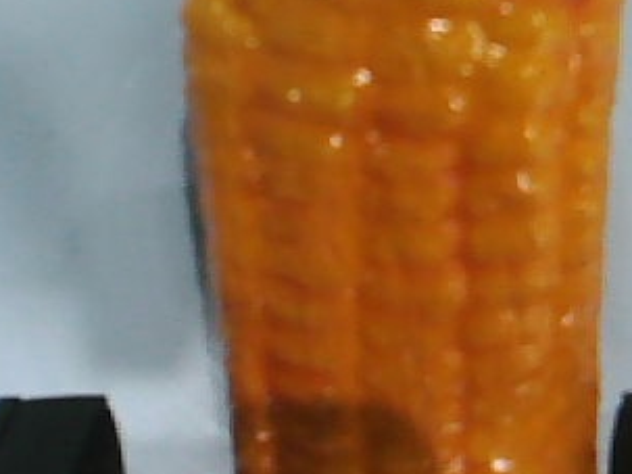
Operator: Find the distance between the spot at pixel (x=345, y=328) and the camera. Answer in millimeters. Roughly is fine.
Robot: 101 mm.
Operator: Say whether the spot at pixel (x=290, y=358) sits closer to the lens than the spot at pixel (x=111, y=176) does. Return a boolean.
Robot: True
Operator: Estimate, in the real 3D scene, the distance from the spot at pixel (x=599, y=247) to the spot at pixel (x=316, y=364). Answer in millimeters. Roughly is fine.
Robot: 32 mm.
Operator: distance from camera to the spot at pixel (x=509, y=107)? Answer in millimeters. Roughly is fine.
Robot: 92 mm.
